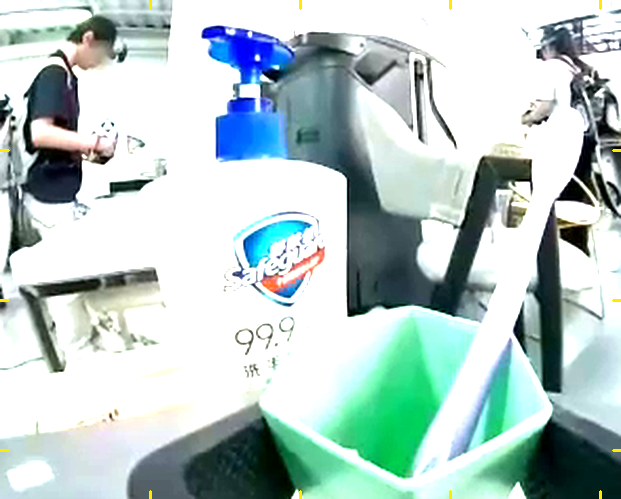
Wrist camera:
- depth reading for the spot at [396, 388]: 10.5 centimetres.
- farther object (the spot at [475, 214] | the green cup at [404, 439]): The spot at [475, 214].
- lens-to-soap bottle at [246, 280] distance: 13.1 centimetres.
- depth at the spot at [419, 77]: 95.4 centimetres.
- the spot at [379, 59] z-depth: 89.2 centimetres.
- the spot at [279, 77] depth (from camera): 119.4 centimetres.
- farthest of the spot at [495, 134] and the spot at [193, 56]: The spot at [495, 134].
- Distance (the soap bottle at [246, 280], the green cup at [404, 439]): 8.5 centimetres.
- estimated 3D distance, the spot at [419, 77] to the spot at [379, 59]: 16.6 centimetres.
